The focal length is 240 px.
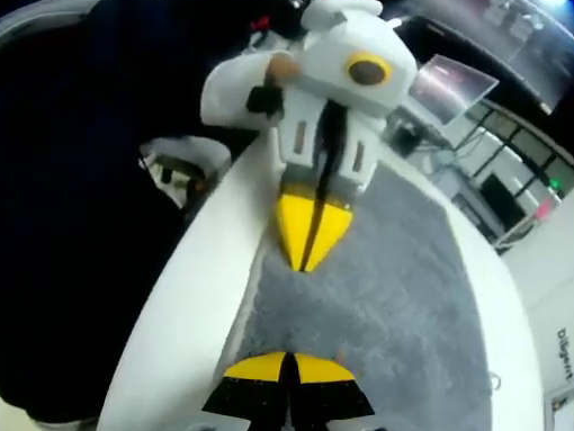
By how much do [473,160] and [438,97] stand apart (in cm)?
450.5

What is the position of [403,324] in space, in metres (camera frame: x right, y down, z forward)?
(0.096, 0.086, 0.163)

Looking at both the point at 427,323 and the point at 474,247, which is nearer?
the point at 427,323

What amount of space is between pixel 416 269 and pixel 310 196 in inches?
6.45

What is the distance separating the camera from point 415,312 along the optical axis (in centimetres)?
18.1

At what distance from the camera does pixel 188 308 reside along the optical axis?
0.347 ft

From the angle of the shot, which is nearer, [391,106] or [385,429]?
[385,429]

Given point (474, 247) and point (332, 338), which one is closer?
point (332, 338)

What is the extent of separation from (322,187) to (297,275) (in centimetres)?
6.4

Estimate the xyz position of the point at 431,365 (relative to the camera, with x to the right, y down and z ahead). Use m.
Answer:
(0.127, 0.124, 0.147)

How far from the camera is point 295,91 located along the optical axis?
0.158m

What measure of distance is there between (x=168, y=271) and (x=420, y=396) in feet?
0.650

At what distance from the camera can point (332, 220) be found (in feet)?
0.504

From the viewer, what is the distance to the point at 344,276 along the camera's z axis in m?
0.169

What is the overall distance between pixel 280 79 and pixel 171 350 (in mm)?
196

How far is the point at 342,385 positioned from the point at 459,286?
0.301m

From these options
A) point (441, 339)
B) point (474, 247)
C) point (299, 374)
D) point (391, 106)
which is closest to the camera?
point (299, 374)

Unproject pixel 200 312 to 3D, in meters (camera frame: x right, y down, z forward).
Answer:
(-0.044, 0.048, 0.108)

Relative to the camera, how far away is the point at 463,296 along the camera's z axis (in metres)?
0.254

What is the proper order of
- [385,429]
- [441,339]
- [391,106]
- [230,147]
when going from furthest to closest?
[230,147] > [441,339] > [391,106] > [385,429]

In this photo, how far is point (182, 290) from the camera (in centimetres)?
11.1

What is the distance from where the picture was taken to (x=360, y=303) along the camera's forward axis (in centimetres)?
15.8

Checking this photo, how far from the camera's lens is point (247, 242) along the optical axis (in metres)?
0.152
